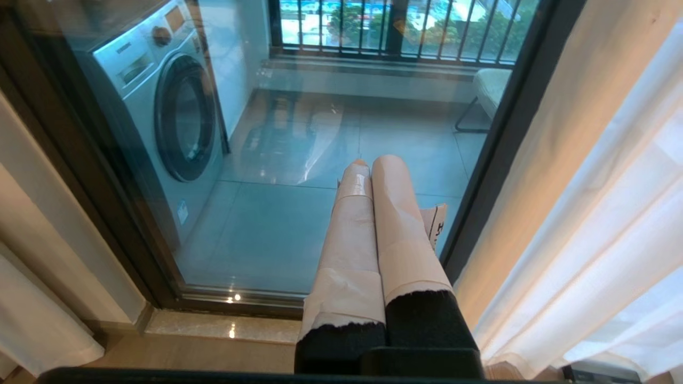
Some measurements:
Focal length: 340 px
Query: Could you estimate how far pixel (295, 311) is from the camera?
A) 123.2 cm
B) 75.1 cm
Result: A) 123.2 cm
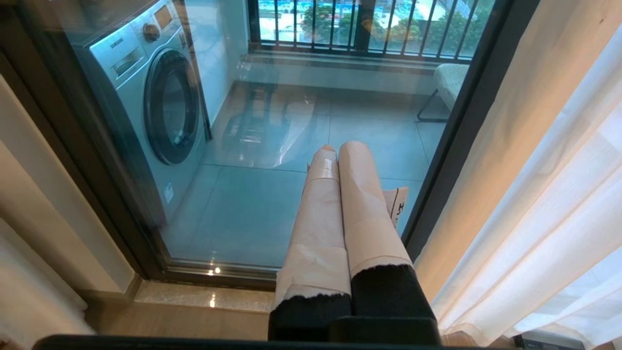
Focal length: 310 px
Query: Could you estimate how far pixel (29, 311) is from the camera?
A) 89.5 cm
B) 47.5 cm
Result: A) 89.5 cm
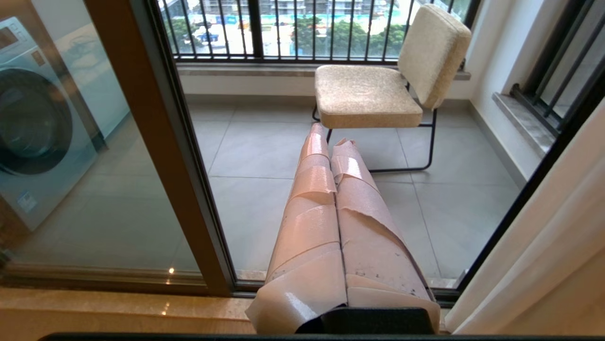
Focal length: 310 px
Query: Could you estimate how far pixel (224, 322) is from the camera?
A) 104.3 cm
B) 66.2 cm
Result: A) 104.3 cm
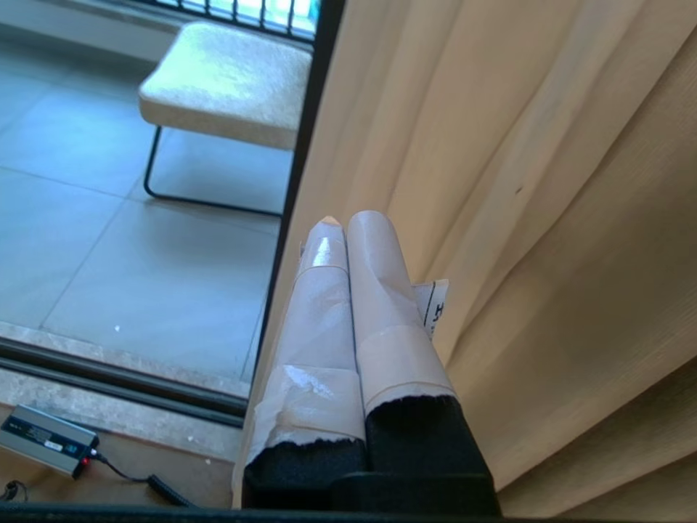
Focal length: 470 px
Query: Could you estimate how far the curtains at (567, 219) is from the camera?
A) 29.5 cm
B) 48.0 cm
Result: A) 29.5 cm
